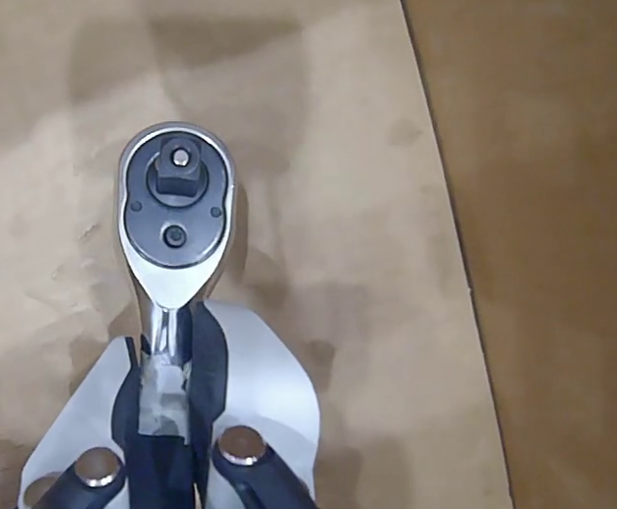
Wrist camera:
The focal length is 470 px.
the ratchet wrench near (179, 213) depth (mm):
120
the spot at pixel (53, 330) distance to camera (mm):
144
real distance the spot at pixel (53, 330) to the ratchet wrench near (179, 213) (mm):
68
